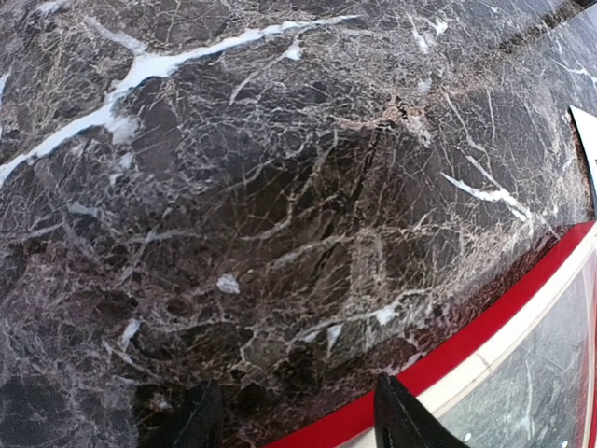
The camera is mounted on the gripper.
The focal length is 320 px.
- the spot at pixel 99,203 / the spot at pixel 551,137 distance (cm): 27.5
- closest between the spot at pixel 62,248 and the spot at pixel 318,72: spot at pixel 62,248
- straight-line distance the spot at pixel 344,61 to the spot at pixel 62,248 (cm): 13.3
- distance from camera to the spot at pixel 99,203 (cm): 9.3
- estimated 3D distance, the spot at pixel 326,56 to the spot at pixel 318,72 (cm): 1.0
